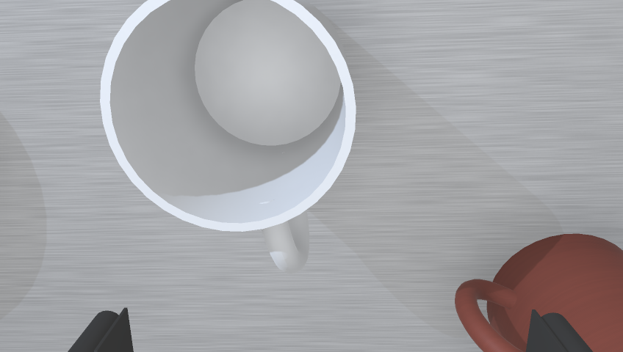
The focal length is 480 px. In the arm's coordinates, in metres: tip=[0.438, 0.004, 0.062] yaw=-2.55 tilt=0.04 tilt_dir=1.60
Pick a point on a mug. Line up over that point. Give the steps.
Mug: pixel (231, 114)
Spot straight below the gripper: (330, 184)
Gap right in the image ≈ -0.049 m
Gap up in the image ≈ 0.039 m
Image right, in the arm's axes = (cos(yaw), sin(yaw)) = (cos(-2.55), sin(-2.55)) = (-0.830, -0.558)
Image up, in the arm's axes = (-sin(yaw), cos(yaw)) = (0.558, -0.830)
Move = gap right · image right + gap up · image up = -0.049 · (-0.830, -0.558) + 0.039 · (0.558, -0.830) = (0.062, -0.005) m
New position = tip + move = (0.438, 0.004) + (0.062, -0.005) = (0.500, -0.001) m
Length of the move = √(0.062² + (-0.005)²) = 0.062 m
Already lined up (within 0.02 m)? 0.062 ≥ 0.02, so no
